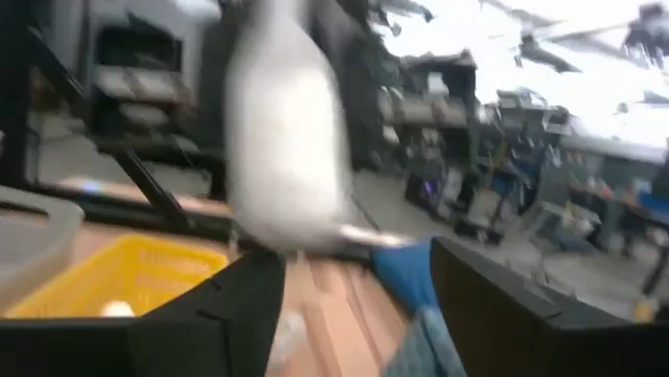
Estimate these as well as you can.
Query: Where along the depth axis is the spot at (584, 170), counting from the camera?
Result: around 139.0in
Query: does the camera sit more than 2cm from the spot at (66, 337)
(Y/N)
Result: Y
